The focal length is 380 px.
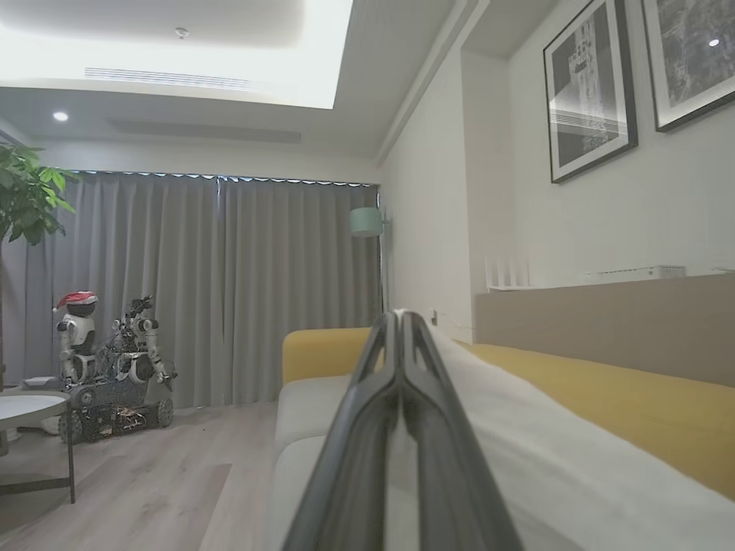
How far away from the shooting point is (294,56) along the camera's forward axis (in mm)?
2599

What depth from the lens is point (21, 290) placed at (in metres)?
3.117

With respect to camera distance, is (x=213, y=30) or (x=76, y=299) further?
(x=76, y=299)

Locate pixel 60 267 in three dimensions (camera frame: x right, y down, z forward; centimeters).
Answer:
(-255.8, -6.6, 325.0)

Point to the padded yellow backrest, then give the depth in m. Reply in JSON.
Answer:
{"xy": [670, 414], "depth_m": 0.538}

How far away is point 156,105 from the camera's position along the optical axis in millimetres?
2934

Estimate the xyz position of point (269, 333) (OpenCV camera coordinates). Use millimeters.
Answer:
(-883, 534, 3484)

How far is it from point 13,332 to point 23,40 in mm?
2092

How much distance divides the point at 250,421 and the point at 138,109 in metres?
2.525

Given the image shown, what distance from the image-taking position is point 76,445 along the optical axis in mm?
2382

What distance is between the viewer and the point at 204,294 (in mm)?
3420

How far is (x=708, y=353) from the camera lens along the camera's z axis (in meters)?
0.715

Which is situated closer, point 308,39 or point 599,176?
point 599,176

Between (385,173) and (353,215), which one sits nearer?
(353,215)

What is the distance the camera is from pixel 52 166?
10.802ft

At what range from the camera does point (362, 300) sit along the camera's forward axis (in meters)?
3.664

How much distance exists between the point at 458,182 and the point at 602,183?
2.506 ft

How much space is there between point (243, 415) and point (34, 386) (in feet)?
4.896
